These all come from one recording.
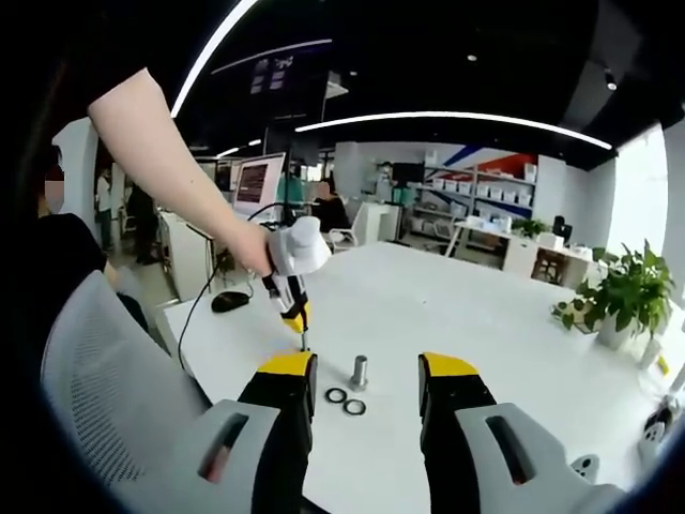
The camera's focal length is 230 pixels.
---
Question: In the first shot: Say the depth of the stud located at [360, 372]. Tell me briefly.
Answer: Its depth is about 0.32m.

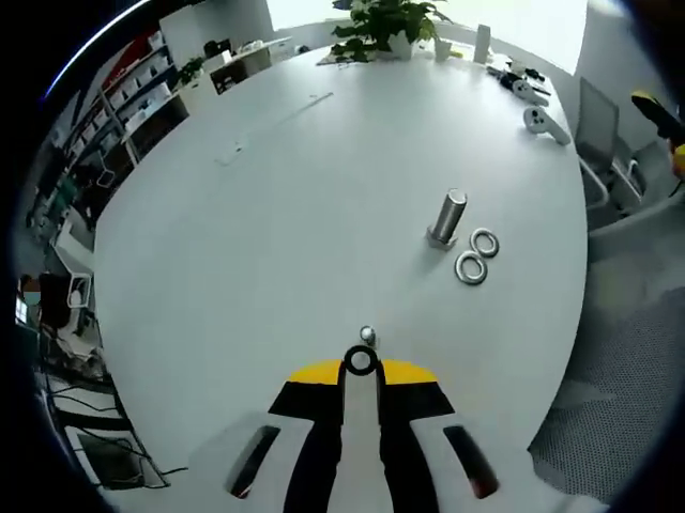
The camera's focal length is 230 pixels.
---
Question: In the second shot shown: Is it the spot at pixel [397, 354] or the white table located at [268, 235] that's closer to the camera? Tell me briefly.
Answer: The closer one is the spot at pixel [397, 354].

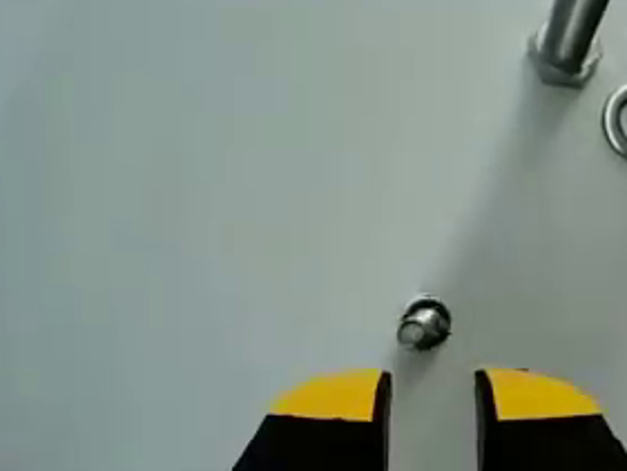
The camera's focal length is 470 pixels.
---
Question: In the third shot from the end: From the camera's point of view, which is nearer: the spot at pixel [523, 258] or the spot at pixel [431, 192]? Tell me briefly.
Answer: The spot at pixel [523, 258] is nearer.

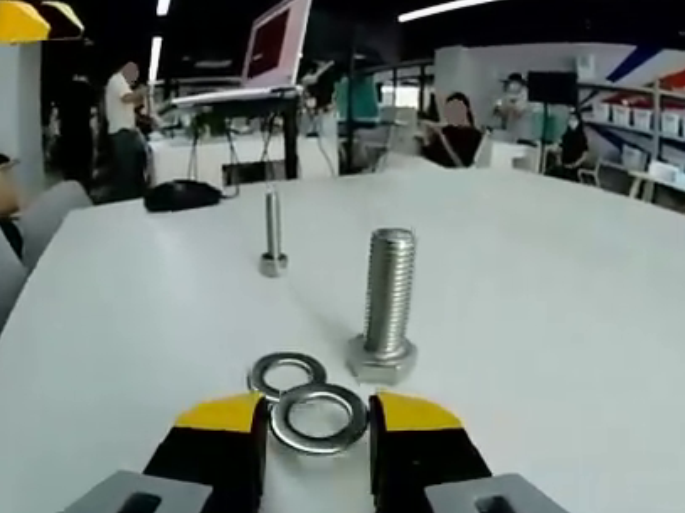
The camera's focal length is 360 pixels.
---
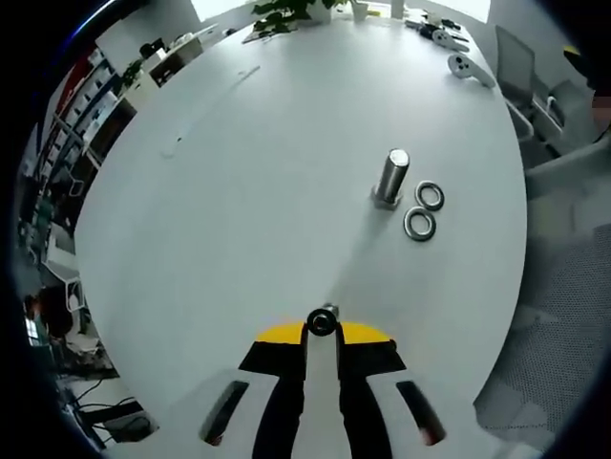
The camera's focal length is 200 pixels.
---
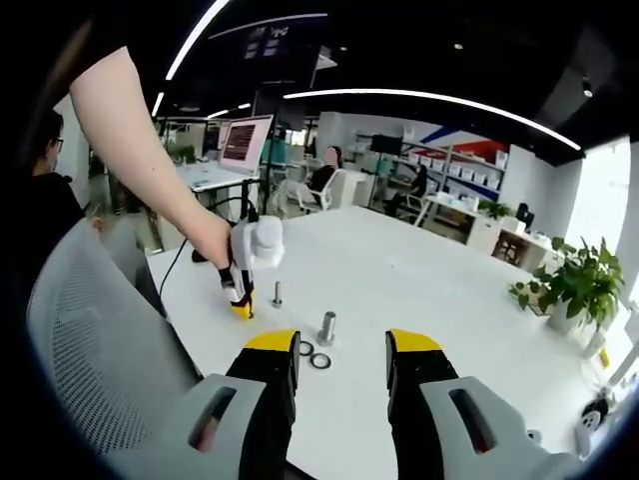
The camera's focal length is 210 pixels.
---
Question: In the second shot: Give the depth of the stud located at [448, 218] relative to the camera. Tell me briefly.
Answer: 0.18m, roughly.

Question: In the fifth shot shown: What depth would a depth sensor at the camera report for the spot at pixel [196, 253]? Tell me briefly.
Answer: 0.21m.

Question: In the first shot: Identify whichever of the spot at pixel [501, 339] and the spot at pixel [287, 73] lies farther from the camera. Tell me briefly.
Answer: Farther: the spot at pixel [287, 73]

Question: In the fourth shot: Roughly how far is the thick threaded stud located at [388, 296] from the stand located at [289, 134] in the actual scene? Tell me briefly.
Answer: About 0.78m, straight-line.

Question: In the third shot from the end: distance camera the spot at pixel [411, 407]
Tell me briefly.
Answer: Depth: 0.10m.

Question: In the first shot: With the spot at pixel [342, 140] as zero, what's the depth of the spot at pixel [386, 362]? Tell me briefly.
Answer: -5.68m.

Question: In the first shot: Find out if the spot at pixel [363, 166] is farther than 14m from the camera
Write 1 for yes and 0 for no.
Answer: 0

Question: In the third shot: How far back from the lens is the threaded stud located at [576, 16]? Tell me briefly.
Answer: Its depth is about 0.13m.

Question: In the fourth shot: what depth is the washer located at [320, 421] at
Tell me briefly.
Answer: Roughly 0.13m from the viewpoint.

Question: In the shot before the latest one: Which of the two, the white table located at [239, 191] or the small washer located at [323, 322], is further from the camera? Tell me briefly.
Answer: The farther one is the white table.

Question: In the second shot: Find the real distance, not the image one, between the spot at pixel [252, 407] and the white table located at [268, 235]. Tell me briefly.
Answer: roughly 0.19m

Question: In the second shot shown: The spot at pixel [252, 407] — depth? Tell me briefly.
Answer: Close to 0.17m.

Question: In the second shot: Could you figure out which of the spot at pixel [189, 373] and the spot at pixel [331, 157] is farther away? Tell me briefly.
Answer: The more distant is the spot at pixel [331, 157].

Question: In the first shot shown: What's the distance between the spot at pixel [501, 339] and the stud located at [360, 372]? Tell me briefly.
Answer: Best guess: 0.39m.

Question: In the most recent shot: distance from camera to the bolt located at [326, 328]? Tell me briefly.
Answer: Around 0.32m.

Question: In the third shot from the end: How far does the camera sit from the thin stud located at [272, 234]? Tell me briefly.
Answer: Close to 0.25m.

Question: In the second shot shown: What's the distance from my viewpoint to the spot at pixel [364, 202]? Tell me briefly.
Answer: Around 0.25m.

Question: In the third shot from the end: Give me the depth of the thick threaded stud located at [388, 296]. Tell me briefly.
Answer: Approximately 0.14m.

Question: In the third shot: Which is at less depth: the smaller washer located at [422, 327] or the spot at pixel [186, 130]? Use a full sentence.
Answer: The smaller washer located at [422, 327] is closer to the camera.

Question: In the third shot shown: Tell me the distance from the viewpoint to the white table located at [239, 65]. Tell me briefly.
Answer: Roughly 0.22m.

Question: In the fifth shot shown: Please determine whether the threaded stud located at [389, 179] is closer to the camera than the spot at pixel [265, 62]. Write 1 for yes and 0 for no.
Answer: 1

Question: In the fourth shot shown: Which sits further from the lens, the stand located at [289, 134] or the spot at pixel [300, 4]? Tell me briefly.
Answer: That would be the stand located at [289, 134].

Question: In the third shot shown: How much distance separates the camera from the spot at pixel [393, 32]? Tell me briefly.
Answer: Estimated at 0.20m.

